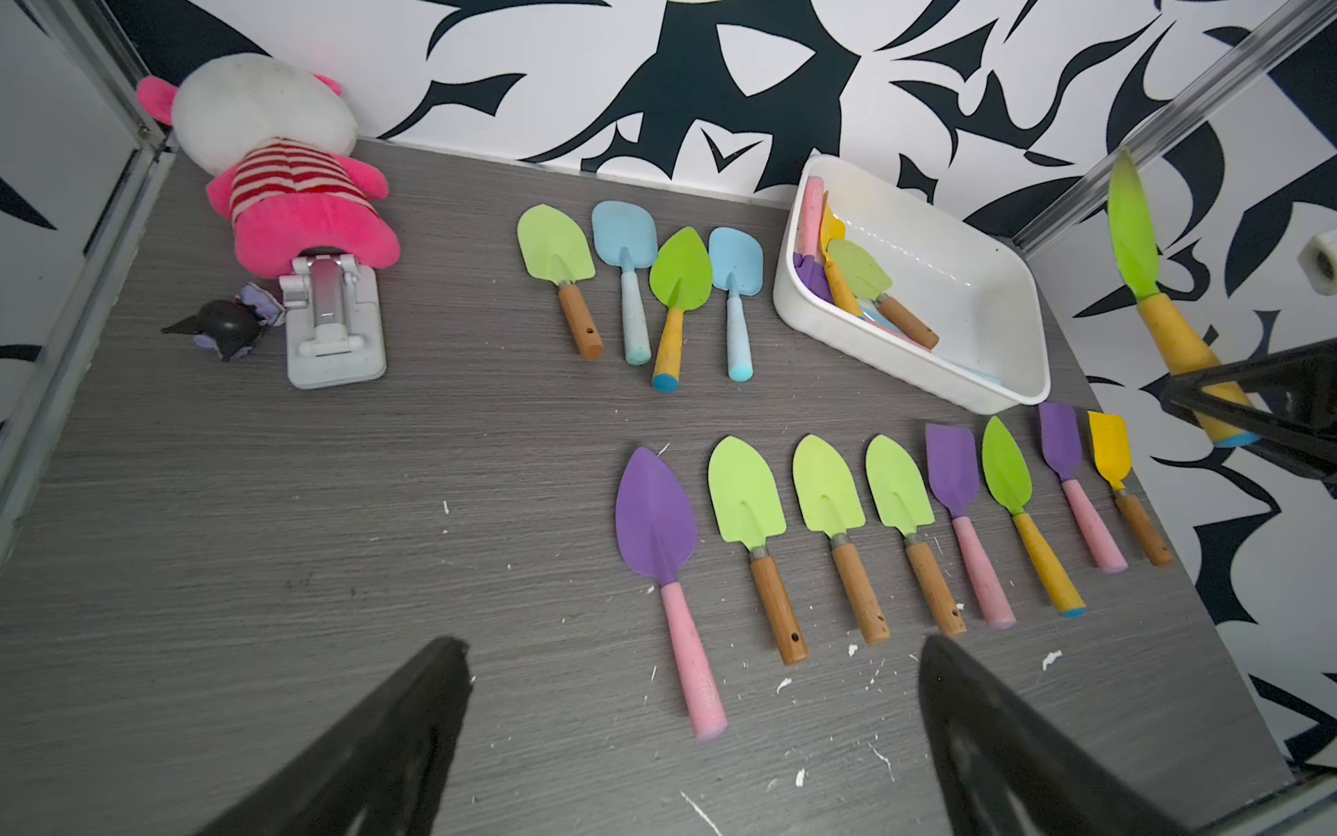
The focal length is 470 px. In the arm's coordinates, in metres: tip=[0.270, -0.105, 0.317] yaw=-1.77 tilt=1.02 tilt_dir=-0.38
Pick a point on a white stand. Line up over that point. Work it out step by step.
White stand: at (334, 325)
Going straight down, the gripper lands at: (564, 683)
Error right in the image ≈ -0.215 m
Error up in the image ≈ 0.234 m
Image right, in the arm's axes = (cos(yaw), sin(yaw)) = (cos(-1.77), sin(-1.77)) = (-0.198, -0.980)
Image up, in the arm's axes = (-sin(yaw), cos(yaw)) = (0.980, -0.198)
Move = error right × image right + error up × image up = -0.215 × (-0.198, -0.980) + 0.234 × (0.980, -0.198) = (0.272, 0.164) m
Goal = tip + move = (0.270, -0.105) + (0.272, 0.164) = (0.542, 0.059) m
Length of the move = √(0.272² + 0.164²) = 0.318 m
Already lined up (within 0.02 m)? 0.318 ≥ 0.02, so no
